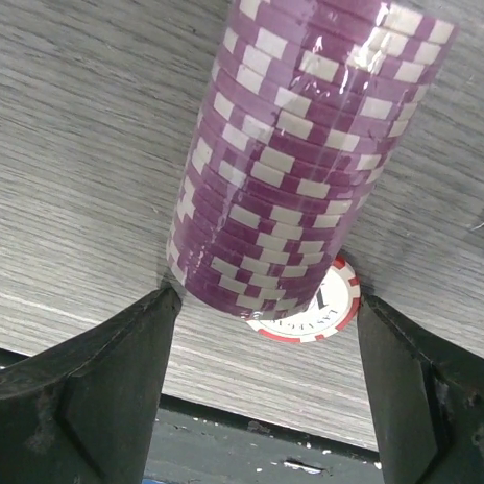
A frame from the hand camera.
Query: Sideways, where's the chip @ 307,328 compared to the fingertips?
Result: 1.5 cm to the right, approximately.
